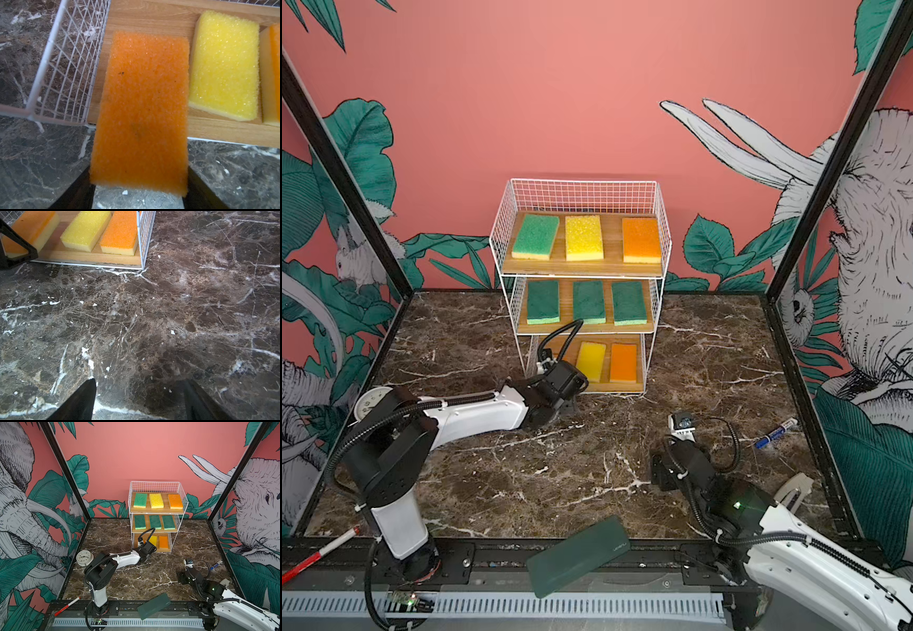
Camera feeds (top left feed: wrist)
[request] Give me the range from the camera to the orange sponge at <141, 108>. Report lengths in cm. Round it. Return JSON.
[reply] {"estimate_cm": 9}
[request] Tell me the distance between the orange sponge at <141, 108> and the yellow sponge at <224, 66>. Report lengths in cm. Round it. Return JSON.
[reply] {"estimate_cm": 11}
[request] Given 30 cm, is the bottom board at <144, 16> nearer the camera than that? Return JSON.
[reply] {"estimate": true}
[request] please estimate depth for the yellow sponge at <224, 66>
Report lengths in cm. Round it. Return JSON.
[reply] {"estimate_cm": 13}
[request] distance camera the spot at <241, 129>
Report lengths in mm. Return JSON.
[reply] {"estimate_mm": 139}
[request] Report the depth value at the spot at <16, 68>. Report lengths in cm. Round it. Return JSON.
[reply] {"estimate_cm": 16}
